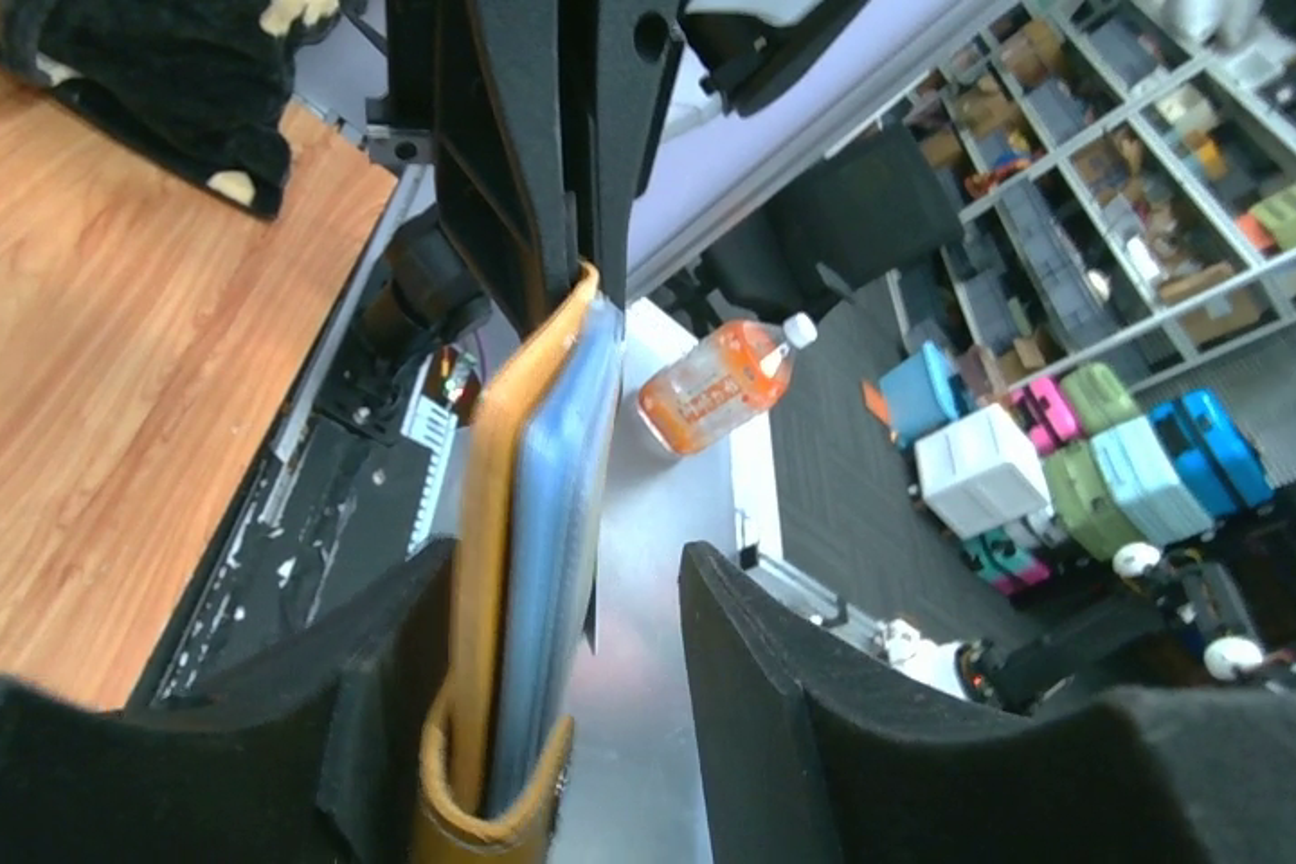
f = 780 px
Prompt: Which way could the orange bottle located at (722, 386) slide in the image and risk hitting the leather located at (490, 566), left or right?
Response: Left.

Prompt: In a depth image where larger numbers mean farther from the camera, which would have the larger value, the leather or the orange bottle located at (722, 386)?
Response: The orange bottle.

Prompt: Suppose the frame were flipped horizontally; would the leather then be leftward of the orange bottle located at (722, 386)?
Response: No.

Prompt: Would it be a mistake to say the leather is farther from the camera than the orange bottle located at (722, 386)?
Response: Yes.

